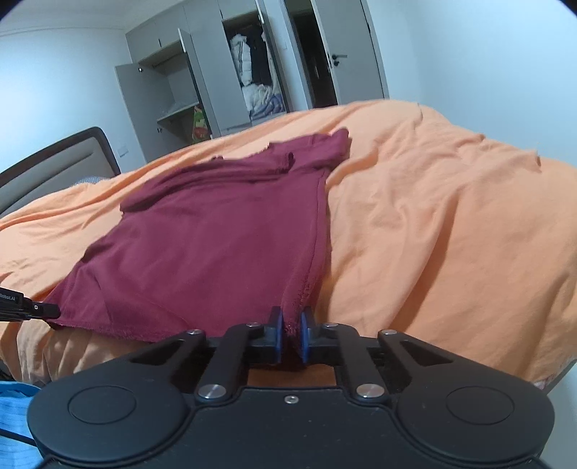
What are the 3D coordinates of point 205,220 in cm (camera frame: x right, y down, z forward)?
(-10.4, -3.2, 31.4)

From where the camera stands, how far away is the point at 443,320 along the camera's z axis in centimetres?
13.8

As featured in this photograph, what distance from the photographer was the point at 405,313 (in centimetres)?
15.1

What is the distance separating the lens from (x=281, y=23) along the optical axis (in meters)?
2.114

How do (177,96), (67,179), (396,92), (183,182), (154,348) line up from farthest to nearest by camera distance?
1. (177,96)
2. (396,92)
3. (67,179)
4. (183,182)
5. (154,348)

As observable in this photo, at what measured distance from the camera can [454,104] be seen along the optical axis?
170.0 centimetres

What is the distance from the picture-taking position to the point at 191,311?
0.194 m

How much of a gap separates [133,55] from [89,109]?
43.38 inches

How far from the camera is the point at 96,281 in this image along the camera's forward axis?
0.825 feet

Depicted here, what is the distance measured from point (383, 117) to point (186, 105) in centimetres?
315.3

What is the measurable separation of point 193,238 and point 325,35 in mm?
2327

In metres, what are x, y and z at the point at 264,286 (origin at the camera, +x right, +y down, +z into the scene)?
(-0.021, 0.029, 0.203)

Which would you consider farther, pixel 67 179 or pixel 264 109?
pixel 264 109

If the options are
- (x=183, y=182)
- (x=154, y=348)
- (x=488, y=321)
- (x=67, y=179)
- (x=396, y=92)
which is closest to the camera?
(x=154, y=348)

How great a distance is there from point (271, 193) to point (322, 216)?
0.109 meters

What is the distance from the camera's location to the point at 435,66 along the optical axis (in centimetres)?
173.7

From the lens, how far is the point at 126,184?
78.2cm

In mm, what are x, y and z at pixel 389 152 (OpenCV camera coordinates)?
(155, -151, 395)

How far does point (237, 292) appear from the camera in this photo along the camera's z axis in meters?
0.203

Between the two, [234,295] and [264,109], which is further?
[264,109]

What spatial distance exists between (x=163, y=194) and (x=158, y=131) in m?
3.138

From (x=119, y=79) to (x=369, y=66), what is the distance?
8.998 feet

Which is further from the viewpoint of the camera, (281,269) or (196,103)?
(196,103)
